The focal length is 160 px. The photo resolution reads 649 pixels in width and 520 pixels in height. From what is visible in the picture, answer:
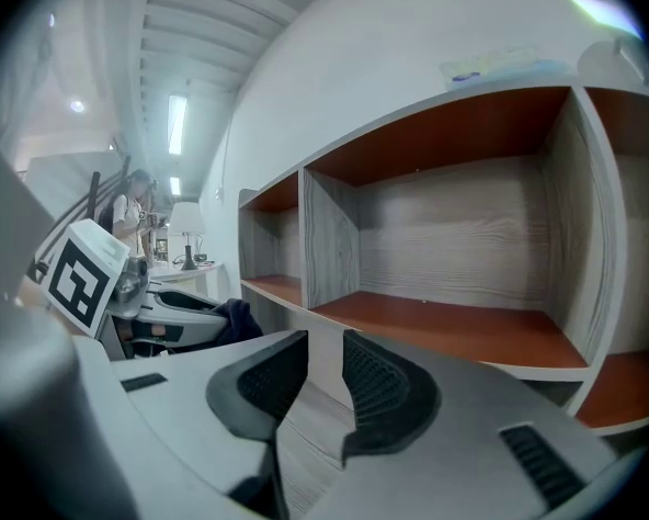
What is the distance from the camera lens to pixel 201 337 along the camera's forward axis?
0.139 m

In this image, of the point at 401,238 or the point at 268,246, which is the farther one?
the point at 268,246

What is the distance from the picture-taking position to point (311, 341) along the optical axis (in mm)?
457

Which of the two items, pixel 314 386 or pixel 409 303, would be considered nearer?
pixel 409 303

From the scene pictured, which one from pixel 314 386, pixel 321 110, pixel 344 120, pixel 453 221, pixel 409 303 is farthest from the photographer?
pixel 314 386

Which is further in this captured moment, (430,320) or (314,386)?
(314,386)

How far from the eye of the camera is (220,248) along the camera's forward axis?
1.177m

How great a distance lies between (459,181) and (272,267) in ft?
1.674

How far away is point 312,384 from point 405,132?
0.671m

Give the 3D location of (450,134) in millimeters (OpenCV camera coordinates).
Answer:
(130, -129, 118)

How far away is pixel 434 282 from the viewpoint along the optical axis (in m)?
0.220

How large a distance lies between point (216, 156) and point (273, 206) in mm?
1582

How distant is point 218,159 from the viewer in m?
1.221

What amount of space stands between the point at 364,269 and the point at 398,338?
17.3 cm

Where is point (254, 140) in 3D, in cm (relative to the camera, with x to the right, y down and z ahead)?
(-33.9, -56.7, 65.2)

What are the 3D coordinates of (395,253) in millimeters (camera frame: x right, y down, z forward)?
(118, -9, 264)

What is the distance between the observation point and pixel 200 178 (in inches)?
78.71

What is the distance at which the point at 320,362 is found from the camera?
0.446 metres

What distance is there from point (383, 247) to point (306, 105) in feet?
1.593

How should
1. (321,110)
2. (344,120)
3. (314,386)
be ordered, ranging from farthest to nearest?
(314,386) > (321,110) > (344,120)

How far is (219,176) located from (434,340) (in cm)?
159.5

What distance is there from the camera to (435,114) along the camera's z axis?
0.096m

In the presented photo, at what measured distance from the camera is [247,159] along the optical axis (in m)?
0.712
